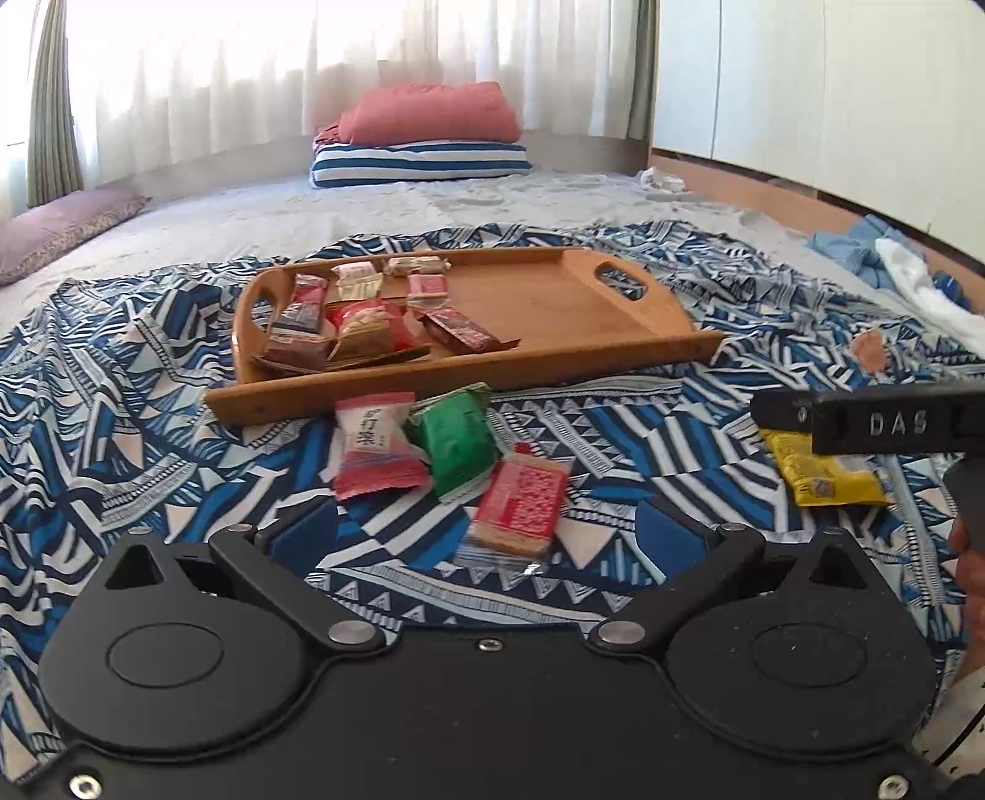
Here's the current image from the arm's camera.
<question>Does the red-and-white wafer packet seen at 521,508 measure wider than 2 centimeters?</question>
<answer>Yes</answer>
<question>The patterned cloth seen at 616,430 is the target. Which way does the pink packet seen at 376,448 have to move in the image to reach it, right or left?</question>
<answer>Right</answer>
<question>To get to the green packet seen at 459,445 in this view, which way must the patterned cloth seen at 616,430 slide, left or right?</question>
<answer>Left</answer>
